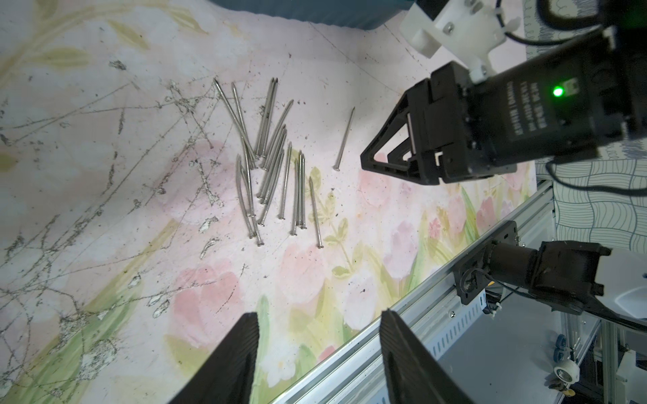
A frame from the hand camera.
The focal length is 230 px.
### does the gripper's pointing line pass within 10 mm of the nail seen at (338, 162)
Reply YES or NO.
NO.

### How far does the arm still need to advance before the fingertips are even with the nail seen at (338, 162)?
The nail seen at (338, 162): 7.4 in.

